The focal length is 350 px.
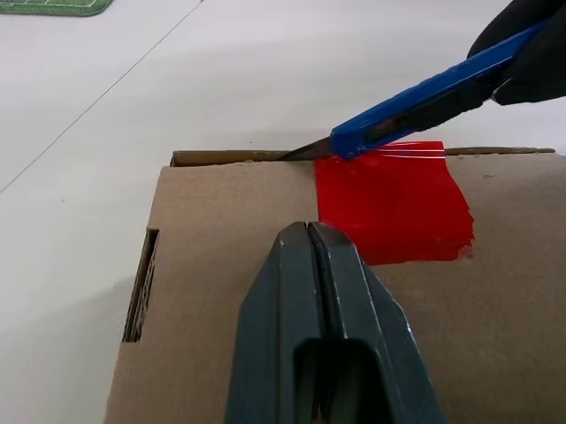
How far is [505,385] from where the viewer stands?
77 mm

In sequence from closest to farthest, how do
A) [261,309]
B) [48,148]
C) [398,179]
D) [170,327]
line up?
[261,309], [170,327], [398,179], [48,148]

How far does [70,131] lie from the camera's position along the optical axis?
9.78 inches

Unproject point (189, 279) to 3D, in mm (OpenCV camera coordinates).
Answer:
(-25, 18, 95)

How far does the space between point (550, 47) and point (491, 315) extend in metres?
0.074

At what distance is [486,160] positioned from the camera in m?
0.123

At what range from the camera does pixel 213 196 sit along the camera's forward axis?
0.378 ft

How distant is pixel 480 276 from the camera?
0.095m

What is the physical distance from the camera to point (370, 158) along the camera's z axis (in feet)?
0.408

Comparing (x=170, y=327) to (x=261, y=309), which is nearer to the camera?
(x=261, y=309)

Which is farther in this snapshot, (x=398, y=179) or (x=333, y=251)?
(x=398, y=179)

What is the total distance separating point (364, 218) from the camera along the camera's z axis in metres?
0.109

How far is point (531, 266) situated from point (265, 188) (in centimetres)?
8.1

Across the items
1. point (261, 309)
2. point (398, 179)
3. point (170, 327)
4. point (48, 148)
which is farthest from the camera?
point (48, 148)

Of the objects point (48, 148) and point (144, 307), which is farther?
point (48, 148)

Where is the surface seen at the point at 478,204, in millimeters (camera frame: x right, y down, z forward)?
(63, -3, 111)

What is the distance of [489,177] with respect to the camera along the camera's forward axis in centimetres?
11.8

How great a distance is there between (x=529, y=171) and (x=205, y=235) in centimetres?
11.2

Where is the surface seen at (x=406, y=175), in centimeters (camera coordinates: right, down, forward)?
(4.2, -1.3, 11.9)

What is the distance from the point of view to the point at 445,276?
0.314 feet

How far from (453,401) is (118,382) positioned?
0.245 ft

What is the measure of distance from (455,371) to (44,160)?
0.259 metres

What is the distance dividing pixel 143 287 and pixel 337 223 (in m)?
0.059
